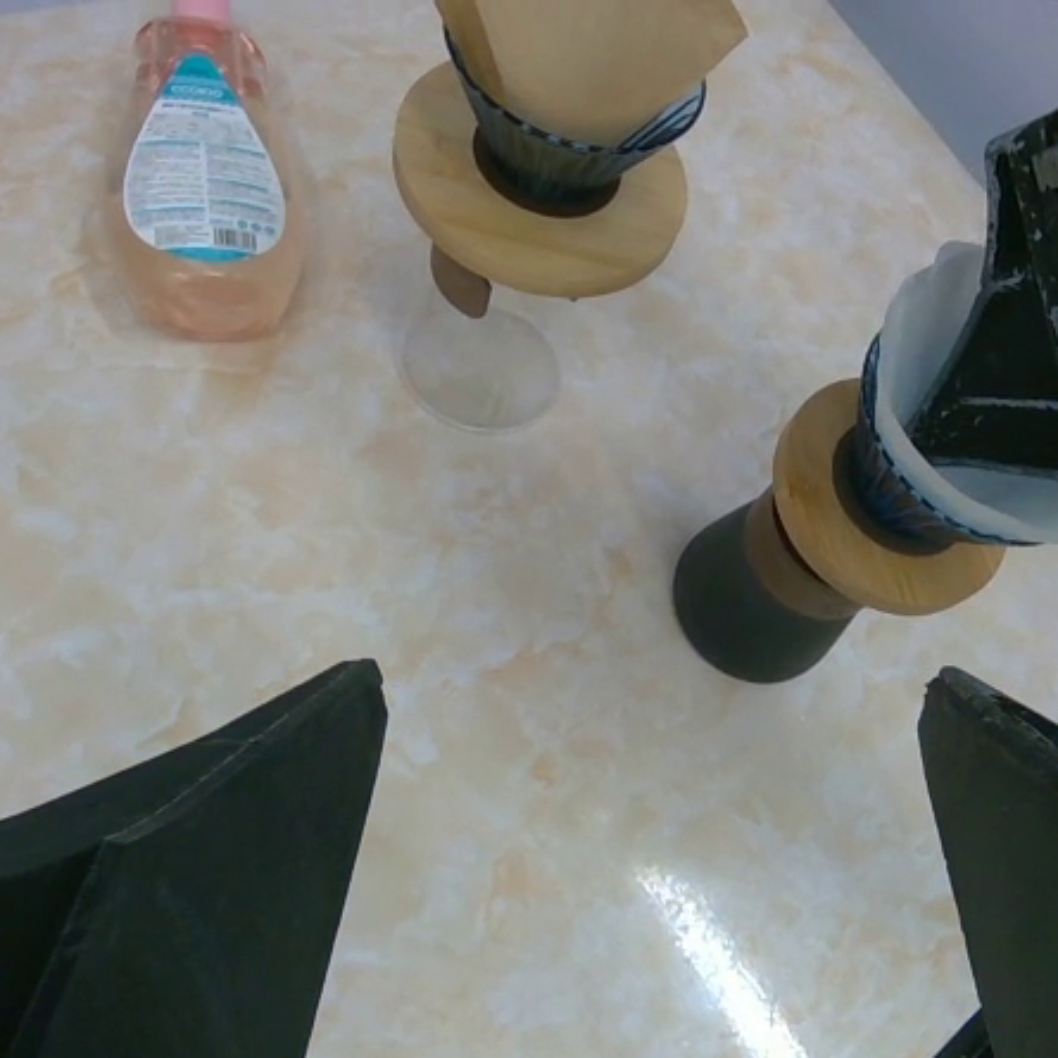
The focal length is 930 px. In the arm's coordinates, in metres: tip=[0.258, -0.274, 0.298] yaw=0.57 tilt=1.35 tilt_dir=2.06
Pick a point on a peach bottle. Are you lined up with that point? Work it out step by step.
Peach bottle: pixel (208, 189)
Spot straight below the gripper: (448, 903)
Error right in the image ≈ -0.147 m
Error up in the image ≈ 0.299 m
Image right, in the arm's axes = (cos(yaw), sin(yaw)) = (cos(0.57), sin(0.57)) = (0.842, 0.540)
Image up, in the arm's axes = (-sin(yaw), cos(yaw)) = (-0.540, 0.842)
Move = error right * image right + error up * image up = -0.147 * (0.842, 0.540) + 0.299 * (-0.540, 0.842) = (-0.285, 0.172) m
New position = tip + move = (0.258, -0.274) + (-0.285, 0.172) = (-0.027, -0.102) m
Length of the move = sqrt((-0.285)^2 + 0.172^2) = 0.333 m
Lined up (within 0.02 m)? 0.333 >= 0.02, so no
